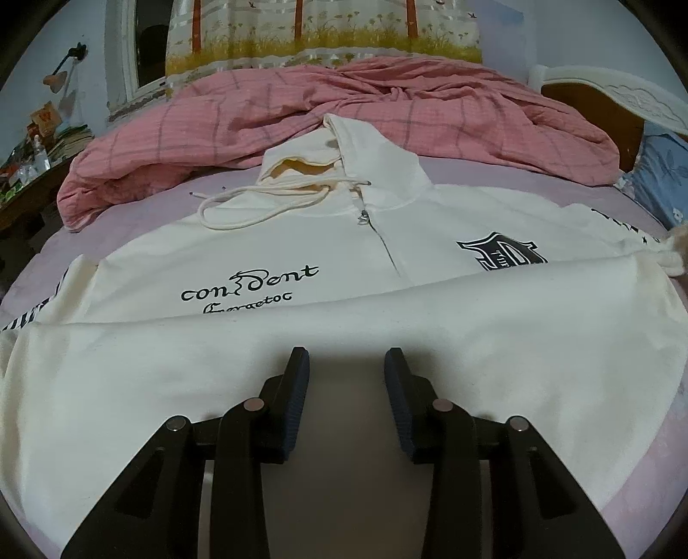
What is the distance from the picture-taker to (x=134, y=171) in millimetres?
363

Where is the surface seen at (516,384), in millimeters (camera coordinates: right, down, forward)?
(88, 49, 106)

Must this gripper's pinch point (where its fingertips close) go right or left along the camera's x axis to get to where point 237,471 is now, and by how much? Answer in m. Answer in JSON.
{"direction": "left", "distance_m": 0.025}

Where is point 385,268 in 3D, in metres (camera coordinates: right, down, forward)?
(0.033, -0.014, 0.197)

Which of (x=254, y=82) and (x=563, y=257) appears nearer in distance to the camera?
(x=563, y=257)

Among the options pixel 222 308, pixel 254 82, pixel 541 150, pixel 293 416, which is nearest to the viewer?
pixel 293 416

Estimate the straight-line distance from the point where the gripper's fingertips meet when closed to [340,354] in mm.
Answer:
5

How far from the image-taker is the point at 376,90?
58.0 cm

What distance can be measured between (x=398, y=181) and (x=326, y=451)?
1.022 feet

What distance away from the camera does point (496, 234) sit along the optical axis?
234 mm

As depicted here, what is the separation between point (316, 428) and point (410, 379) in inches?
1.86

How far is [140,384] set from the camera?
4.49 inches

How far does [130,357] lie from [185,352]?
4.6cm

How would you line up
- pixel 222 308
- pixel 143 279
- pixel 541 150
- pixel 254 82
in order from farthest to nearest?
pixel 254 82, pixel 541 150, pixel 143 279, pixel 222 308

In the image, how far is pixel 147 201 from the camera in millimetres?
384

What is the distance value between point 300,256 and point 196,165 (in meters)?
0.39

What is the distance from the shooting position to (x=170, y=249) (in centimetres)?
22.9

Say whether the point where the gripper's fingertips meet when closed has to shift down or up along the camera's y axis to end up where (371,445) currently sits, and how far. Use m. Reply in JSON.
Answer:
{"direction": "down", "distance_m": 0.033}

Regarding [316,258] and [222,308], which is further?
[316,258]

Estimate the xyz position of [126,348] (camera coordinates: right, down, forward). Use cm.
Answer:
(-13.9, 4.0, 12.5)

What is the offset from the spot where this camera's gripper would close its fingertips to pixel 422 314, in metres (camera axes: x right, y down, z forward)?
(0.042, -0.020, 0.003)

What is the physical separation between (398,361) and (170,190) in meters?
0.52

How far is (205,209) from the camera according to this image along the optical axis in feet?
0.90

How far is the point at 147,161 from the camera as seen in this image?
348mm

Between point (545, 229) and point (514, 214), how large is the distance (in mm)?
44

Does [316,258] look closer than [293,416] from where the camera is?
No

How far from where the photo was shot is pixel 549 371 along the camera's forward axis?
0.11 metres
